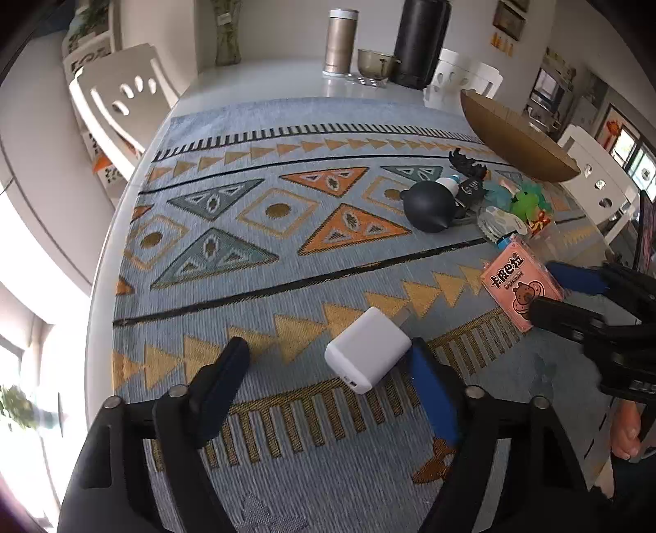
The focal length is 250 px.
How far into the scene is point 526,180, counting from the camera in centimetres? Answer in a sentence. The camera sees point 526,180 at a depth of 29.1 centimeters.
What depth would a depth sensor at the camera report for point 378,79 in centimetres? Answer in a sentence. From the viewpoint of this photo, point 378,79 is 50.4 centimeters away.
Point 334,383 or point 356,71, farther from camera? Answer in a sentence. Of point 334,383 and point 356,71, the camera is farther from point 356,71.
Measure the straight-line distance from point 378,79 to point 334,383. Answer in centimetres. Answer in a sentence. The 3D distance between point 378,79 and point 334,383 comes to 69.7 centimeters.
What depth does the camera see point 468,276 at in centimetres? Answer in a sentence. Measured from the camera, point 468,276 is 16.2 centimeters away.
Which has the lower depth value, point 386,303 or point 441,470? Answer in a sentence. Of point 386,303 and point 441,470, the lower depth value goes to point 441,470.
